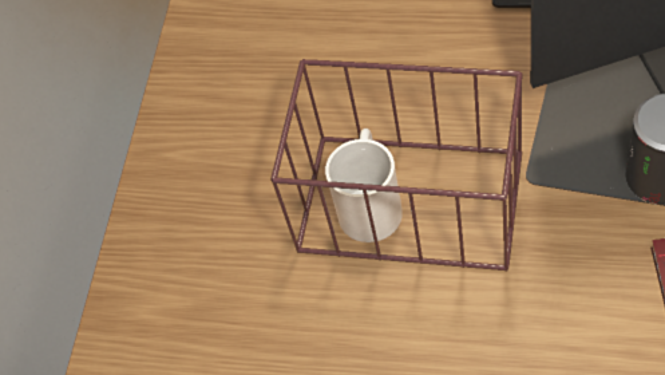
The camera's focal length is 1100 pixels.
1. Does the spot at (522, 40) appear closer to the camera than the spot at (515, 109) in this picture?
No.
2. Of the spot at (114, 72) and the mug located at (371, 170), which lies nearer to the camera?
The mug located at (371, 170).
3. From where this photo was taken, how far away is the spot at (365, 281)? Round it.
1.2m.
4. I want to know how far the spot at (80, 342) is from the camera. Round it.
1.2m.
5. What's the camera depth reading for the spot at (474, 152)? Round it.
1.3m.
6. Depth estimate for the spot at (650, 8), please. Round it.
1.1m.
